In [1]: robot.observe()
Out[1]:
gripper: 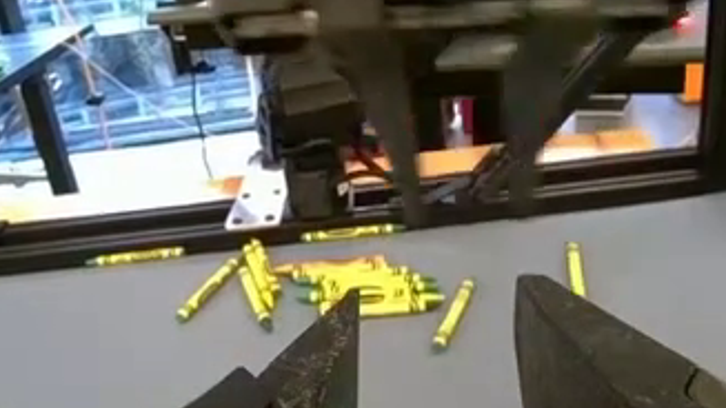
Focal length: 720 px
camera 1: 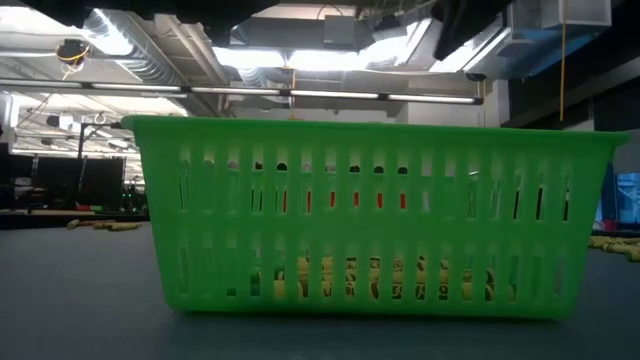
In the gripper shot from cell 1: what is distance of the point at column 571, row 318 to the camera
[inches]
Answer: 3.4 in
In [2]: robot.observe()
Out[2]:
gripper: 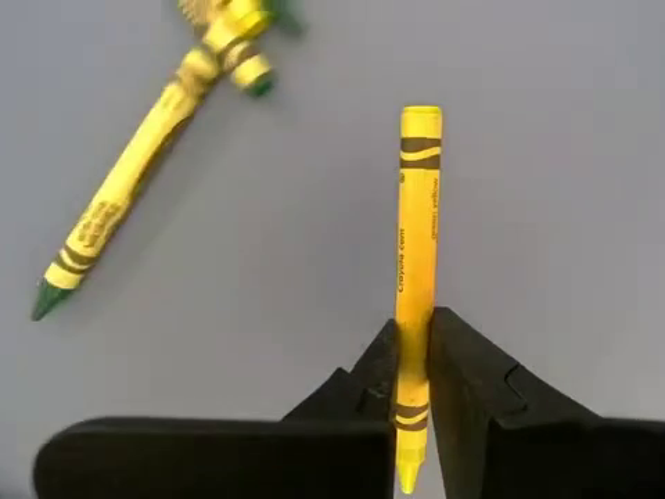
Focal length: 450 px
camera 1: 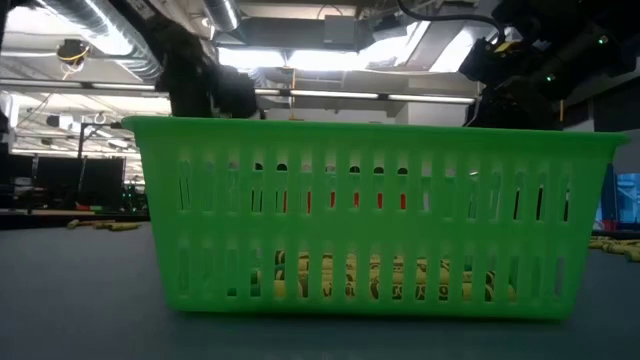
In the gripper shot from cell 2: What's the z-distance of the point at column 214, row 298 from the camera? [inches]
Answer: 5.4 in
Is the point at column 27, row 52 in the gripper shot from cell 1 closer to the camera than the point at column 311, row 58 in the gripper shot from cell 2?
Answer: Nope
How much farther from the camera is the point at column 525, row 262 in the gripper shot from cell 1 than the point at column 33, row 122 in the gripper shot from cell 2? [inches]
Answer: 17.5 in
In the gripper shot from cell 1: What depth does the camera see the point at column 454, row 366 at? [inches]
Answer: 18.6 in
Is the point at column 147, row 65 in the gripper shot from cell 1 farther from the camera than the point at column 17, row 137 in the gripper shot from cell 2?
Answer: Yep
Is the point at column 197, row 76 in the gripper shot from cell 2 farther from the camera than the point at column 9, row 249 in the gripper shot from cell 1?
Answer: Nope
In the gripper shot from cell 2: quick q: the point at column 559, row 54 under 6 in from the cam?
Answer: Yep
